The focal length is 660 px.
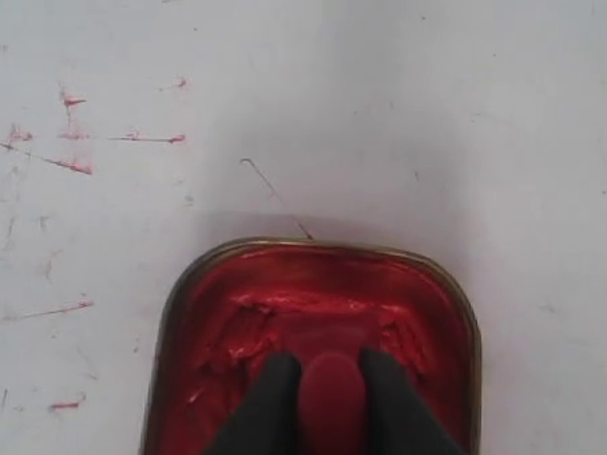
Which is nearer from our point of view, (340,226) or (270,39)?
(340,226)

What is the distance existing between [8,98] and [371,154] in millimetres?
122

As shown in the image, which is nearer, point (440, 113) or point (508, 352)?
point (508, 352)

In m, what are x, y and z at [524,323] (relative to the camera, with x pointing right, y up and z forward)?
(0.064, -0.028, 0.190)

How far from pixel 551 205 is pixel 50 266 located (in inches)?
6.07

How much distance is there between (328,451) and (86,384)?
4.69 inches

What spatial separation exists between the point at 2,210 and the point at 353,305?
0.379 feet

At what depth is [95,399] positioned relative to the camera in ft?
0.63

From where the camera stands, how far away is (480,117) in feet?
0.68

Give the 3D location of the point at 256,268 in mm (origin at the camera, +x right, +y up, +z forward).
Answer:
(-14, -12, 191)

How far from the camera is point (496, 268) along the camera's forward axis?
0.20 meters

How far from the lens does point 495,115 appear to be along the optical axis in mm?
208

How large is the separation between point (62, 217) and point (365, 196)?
0.10 metres

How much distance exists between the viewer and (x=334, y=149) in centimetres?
20.9

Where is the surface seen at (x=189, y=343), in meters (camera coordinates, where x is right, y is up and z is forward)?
(-0.032, -0.032, 0.184)

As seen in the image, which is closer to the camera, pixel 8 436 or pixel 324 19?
pixel 8 436

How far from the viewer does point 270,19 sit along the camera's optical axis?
0.735ft

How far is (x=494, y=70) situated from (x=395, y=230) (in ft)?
0.21

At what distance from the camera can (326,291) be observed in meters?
0.19

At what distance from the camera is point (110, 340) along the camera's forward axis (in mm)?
197

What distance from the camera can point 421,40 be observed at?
217 millimetres
